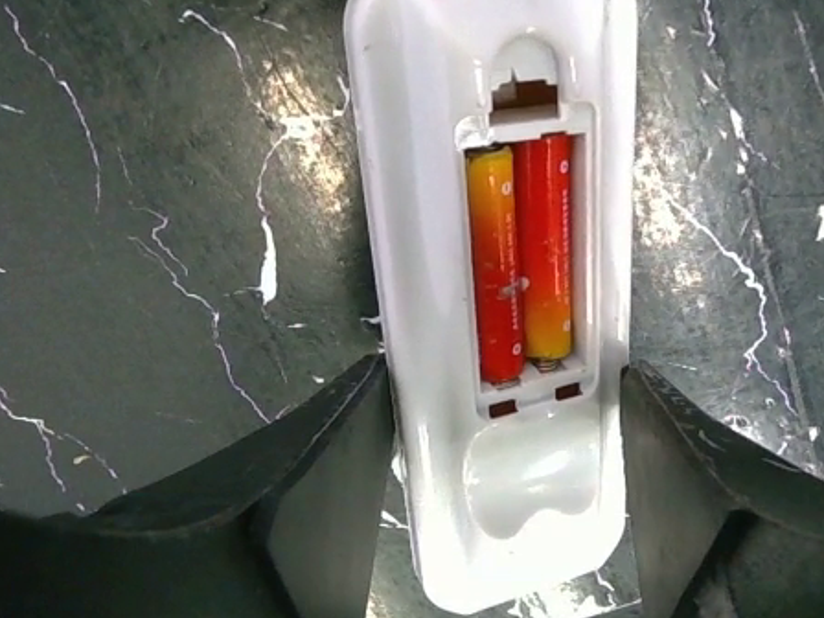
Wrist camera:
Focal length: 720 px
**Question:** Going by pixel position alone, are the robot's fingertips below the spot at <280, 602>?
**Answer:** No.

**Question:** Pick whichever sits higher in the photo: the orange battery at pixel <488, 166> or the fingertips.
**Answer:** The orange battery at pixel <488, 166> is higher in the photo.

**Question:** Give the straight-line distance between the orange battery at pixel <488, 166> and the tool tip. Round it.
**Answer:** The separation between the fingertips and the orange battery at pixel <488, 166> measures 0.05 meters.

